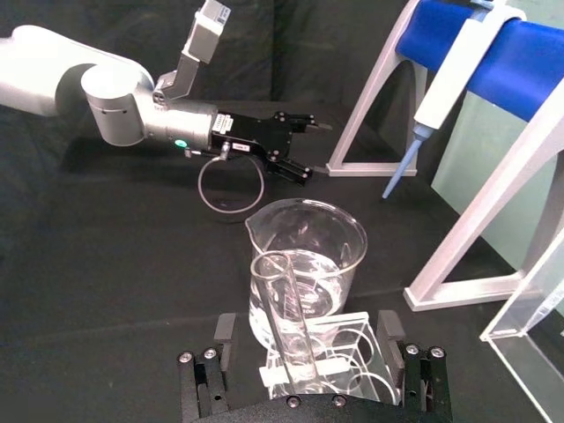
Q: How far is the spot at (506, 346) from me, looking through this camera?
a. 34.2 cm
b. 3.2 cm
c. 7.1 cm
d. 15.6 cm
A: a
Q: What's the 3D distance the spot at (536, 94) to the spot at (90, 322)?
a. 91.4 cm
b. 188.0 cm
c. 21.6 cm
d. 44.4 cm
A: d
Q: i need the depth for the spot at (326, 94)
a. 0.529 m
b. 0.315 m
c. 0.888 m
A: c
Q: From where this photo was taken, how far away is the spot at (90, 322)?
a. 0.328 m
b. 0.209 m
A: a
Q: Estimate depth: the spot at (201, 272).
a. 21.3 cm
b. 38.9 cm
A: b
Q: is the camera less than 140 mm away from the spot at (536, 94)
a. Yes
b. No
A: b
